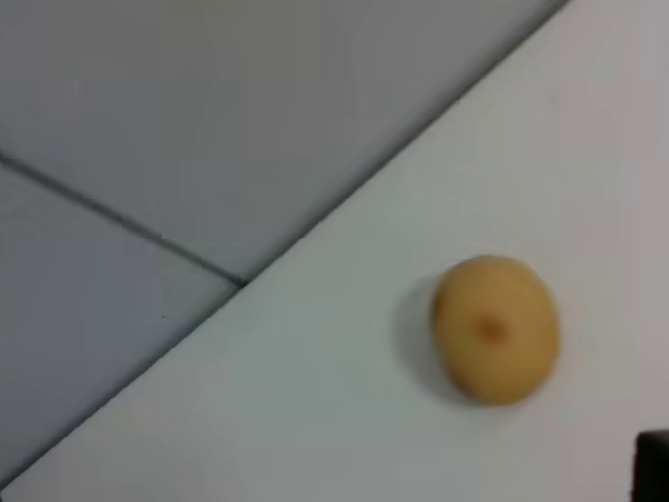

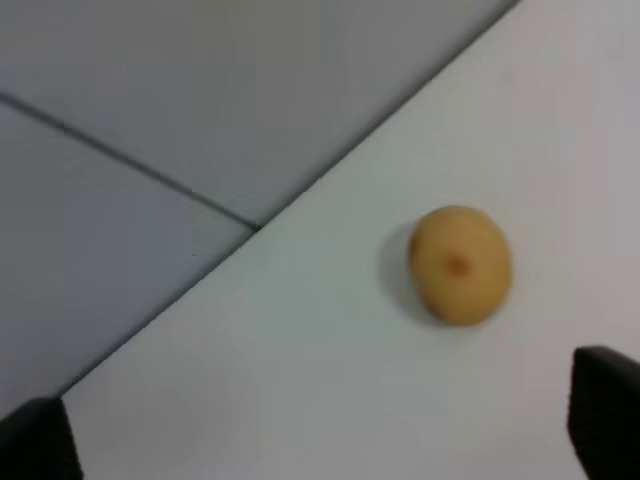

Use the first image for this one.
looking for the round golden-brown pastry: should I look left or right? right
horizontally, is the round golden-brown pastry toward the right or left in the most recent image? right
